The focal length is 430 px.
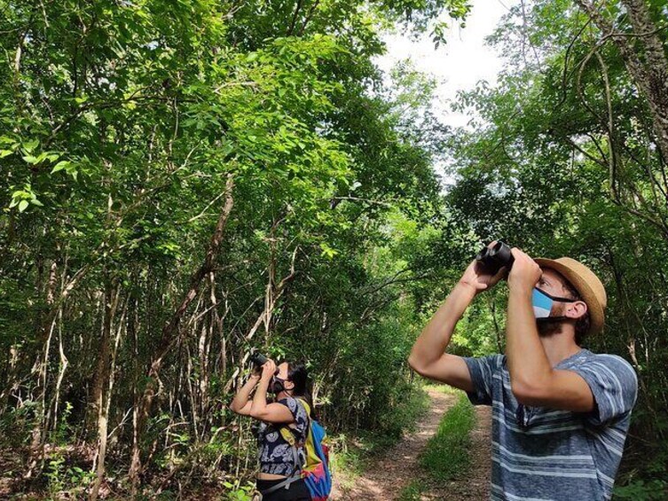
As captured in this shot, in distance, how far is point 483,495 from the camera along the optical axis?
24.5 feet

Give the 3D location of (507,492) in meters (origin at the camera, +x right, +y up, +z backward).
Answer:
(0.52, -0.73, -1.29)

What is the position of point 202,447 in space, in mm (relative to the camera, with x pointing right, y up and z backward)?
(-1674, -2510, -5487)

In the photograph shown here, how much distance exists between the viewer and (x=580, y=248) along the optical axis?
6856 millimetres

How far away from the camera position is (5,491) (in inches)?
206

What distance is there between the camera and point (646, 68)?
3359 mm

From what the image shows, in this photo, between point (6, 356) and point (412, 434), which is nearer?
point (6, 356)

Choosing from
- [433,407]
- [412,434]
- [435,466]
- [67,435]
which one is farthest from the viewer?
[433,407]

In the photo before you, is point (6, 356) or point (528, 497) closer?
point (528, 497)

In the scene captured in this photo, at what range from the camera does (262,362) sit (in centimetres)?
355

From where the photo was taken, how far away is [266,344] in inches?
234

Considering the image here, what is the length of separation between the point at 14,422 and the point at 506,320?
6.96 metres

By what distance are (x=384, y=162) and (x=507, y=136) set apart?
7.20 ft

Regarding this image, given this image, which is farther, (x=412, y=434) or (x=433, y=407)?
(x=433, y=407)

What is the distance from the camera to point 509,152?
8.59 meters

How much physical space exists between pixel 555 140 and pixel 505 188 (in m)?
1.77

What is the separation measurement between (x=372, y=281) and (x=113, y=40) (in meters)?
8.31

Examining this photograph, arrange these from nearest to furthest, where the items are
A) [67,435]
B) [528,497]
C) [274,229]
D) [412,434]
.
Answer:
[528,497]
[274,229]
[67,435]
[412,434]

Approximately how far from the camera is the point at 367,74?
804cm

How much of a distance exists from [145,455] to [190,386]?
112 cm

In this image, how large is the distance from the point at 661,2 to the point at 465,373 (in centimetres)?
460

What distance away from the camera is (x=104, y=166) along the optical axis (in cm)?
372

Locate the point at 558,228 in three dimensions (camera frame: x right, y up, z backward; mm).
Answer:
(4351, 431, -8365)
